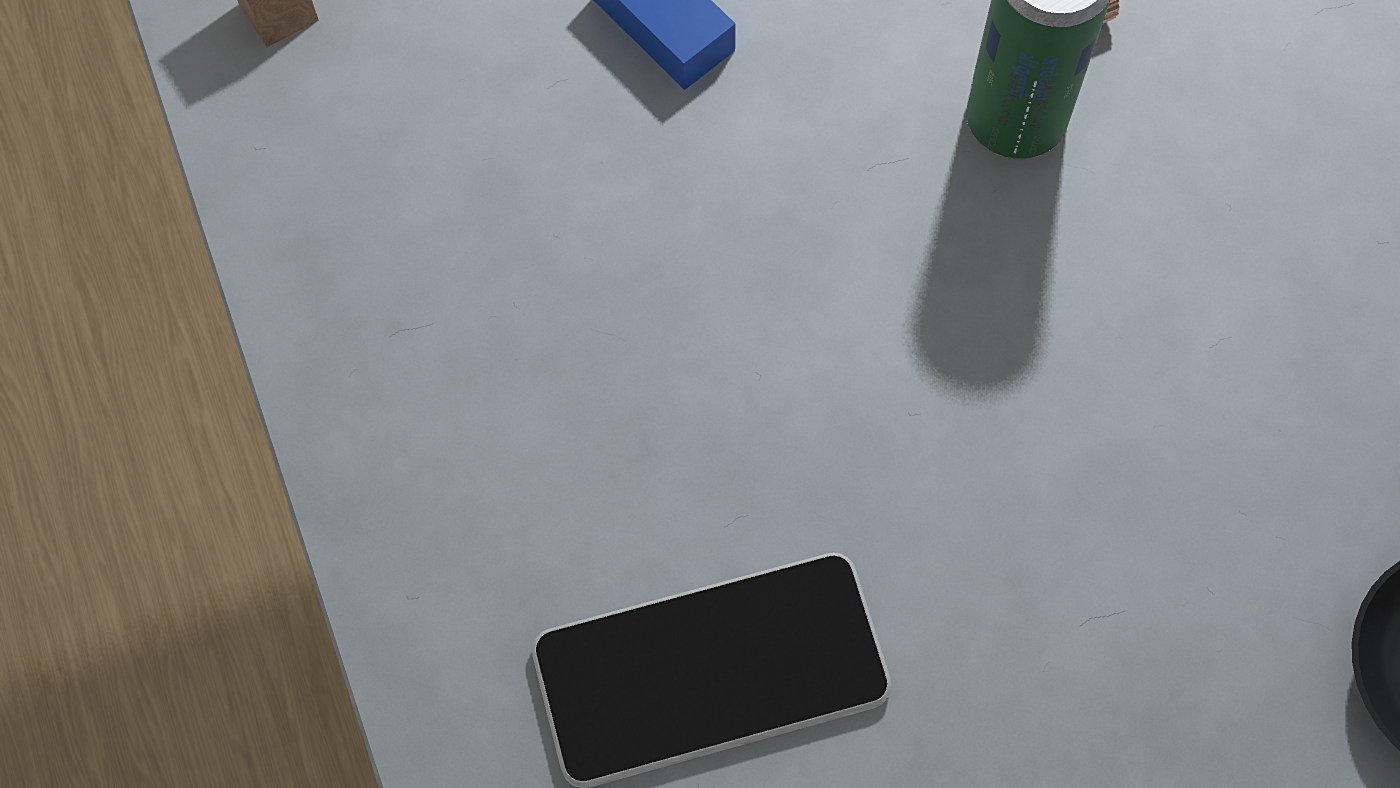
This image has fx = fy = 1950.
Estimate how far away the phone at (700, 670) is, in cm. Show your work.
True span ≈ 15.5 cm
Edges: (547, 714), (872, 623)
Span in pixels = √((872 - 547)² + (714 - 623)²) = 337 px
Depth = focal length · true span / span in pixels = 1950 · 15.5 / 337 = 89.7 cm
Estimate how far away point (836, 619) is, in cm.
90.6
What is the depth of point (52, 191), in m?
1.867
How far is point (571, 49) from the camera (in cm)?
102.9
